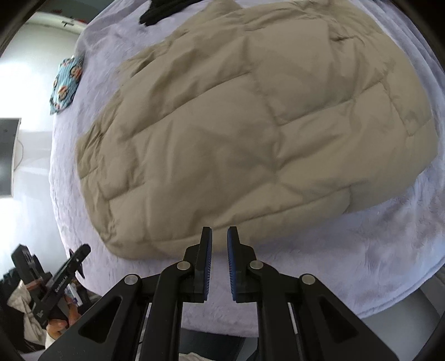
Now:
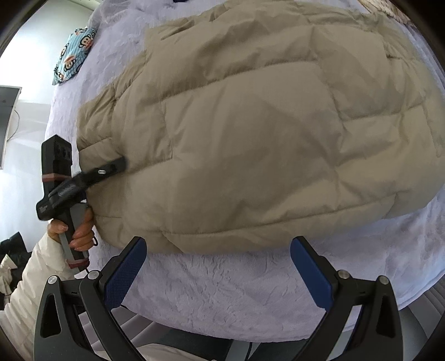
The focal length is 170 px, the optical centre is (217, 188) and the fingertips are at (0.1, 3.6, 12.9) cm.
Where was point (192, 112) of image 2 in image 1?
[153, 146]
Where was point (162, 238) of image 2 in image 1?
[150, 246]
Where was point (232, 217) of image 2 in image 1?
[193, 223]
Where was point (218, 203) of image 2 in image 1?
[180, 216]
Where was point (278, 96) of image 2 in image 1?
[213, 120]
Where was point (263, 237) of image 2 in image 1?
[220, 238]
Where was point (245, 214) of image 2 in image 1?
[202, 221]
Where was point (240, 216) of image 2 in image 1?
[199, 223]
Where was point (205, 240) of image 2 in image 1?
[179, 244]
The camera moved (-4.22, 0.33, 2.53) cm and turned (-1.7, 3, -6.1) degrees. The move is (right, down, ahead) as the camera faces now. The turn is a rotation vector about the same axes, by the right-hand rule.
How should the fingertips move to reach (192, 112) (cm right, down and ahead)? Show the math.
In image 1: (153, 146)
Lens distortion: too large to triangulate
Depth by eye ≈ 11.1 cm
Right of the camera ≈ -1.8 cm
Down from the camera ≈ -5.4 cm
Offset = (right, down, depth) - fingertips = (-1.8, -5.4, 11.1) - (0.1, 3.6, 12.9) = (-1.9, -9.0, -1.8) cm
Between the fingers? no
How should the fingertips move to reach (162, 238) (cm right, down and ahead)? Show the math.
In image 1: (150, 246)
Lens distortion: too large to triangulate
Depth by eye ≈ 15.6 cm
Right of the camera ≈ -5.4 cm
Down from the camera ≈ 4.9 cm
Offset = (right, down, depth) - fingertips = (-5.4, 4.9, 15.6) - (0.1, 3.6, 12.9) = (-5.5, 1.3, 2.7) cm
Between the fingers? no
